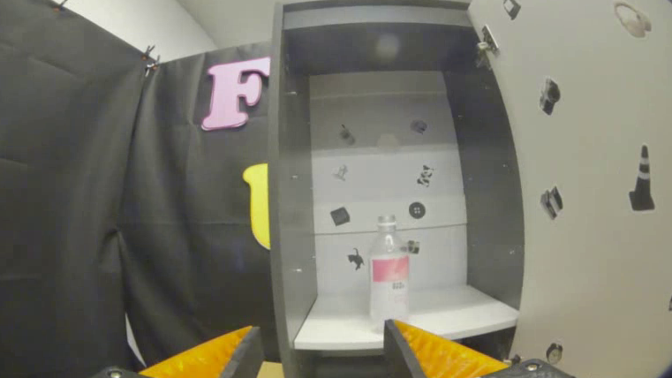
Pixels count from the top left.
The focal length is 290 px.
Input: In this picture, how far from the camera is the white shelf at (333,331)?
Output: approximately 40.5cm
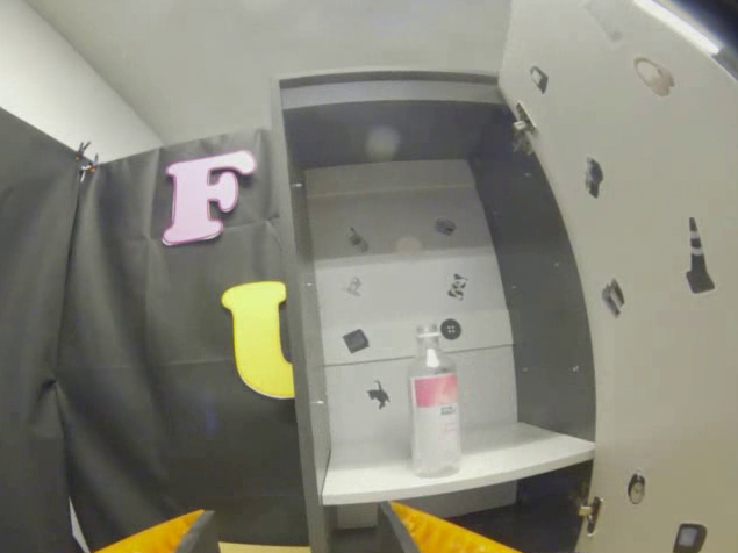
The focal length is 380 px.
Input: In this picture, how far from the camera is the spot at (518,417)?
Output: approximately 62.1cm
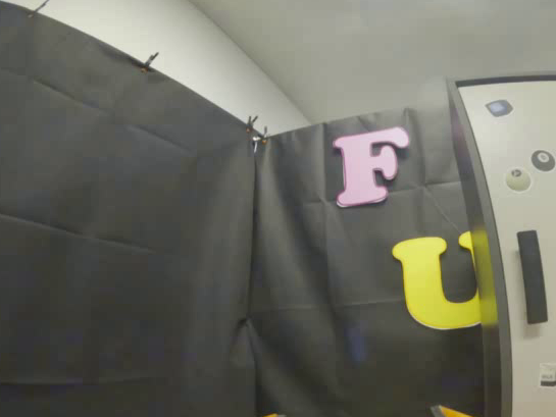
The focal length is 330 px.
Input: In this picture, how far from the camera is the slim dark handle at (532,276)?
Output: approximately 30.2cm
